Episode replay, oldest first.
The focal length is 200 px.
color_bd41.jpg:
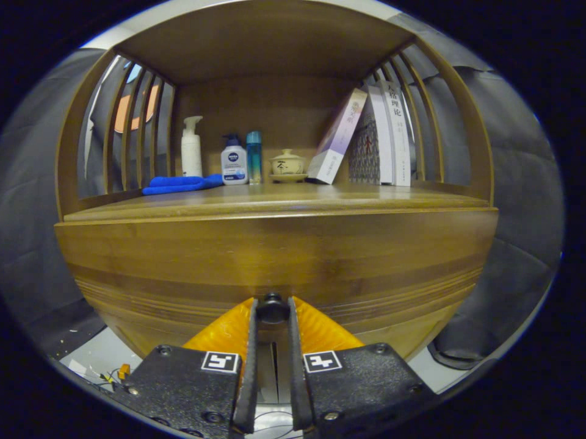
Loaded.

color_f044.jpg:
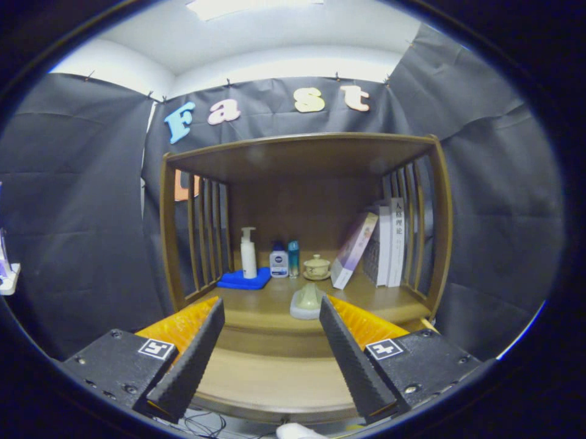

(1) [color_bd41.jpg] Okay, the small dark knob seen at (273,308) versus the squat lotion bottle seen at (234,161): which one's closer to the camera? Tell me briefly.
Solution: Should be the small dark knob.
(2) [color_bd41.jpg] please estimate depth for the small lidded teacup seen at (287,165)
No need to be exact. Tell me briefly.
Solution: Maybe 403 mm.
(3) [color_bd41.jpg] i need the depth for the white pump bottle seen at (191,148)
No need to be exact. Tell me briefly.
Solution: The depth is 372 mm.
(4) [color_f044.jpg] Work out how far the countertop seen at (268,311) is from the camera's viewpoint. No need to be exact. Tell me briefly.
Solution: Maybe 388 mm.
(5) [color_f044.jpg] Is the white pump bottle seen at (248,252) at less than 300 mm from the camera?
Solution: nope
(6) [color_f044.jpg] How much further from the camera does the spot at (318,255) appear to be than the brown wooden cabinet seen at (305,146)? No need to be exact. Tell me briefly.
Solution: About 256 mm further away.
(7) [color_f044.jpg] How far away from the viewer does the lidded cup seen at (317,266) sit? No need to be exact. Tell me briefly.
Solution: It's about 580 mm away.
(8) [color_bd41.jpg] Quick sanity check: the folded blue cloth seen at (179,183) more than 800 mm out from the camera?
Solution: nope
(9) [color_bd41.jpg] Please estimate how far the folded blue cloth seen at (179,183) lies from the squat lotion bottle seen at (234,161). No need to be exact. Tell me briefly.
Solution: About 146 mm.
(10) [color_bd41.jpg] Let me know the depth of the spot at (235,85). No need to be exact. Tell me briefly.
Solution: 406 mm.
